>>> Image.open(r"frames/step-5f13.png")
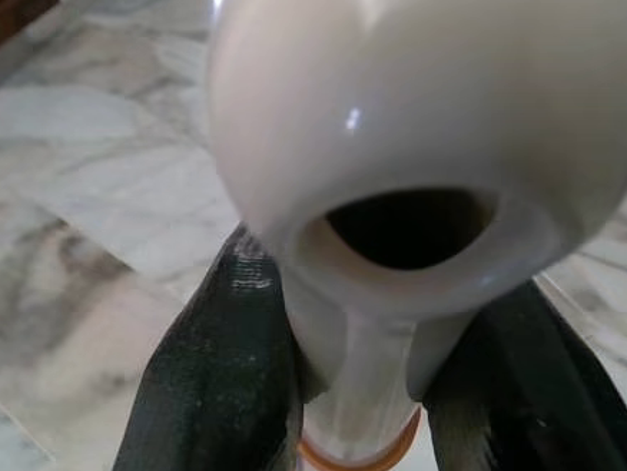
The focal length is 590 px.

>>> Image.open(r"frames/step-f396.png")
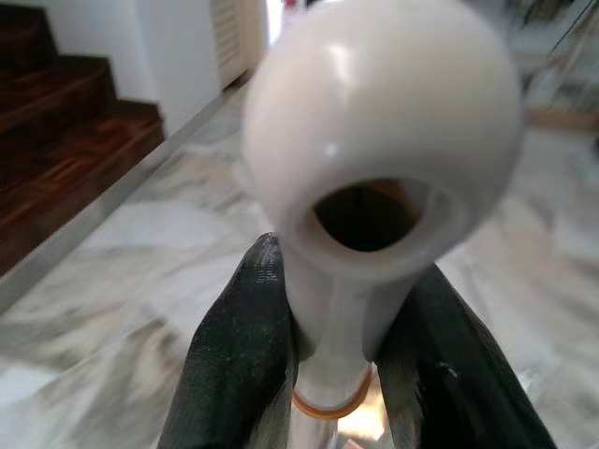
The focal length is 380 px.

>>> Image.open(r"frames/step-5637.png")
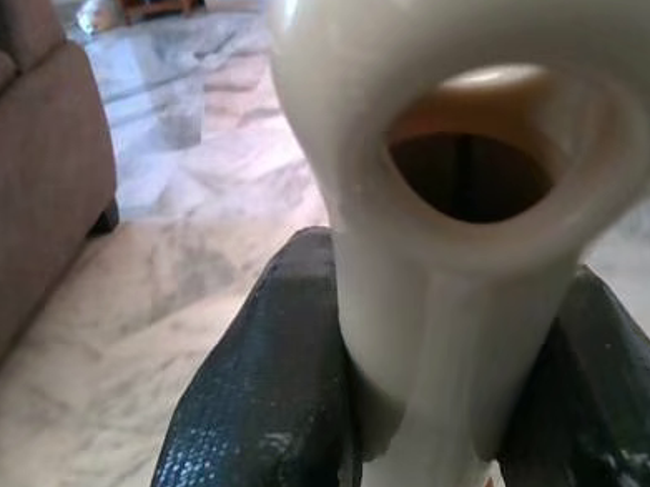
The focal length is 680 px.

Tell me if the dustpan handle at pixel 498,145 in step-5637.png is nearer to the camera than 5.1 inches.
Yes
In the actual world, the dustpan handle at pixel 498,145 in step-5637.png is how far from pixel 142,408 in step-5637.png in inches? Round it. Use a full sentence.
The real-world distance between the dustpan handle at pixel 498,145 in step-5637.png and pixel 142,408 in step-5637.png is approximately 47 inches.
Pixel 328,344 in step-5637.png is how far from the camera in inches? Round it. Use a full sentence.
By my estimate, pixel 328,344 in step-5637.png is 3 inches from the camera.
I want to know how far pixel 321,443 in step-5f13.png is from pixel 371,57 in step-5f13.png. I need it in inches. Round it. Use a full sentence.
As the crow flies, pixel 321,443 in step-5f13.png to pixel 371,57 in step-5f13.png is 3 inches.
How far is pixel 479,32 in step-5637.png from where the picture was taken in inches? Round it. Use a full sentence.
Measured from the camera, pixel 479,32 in step-5637.png is 2 inches away.
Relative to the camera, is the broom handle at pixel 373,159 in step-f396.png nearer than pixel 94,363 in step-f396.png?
Yes
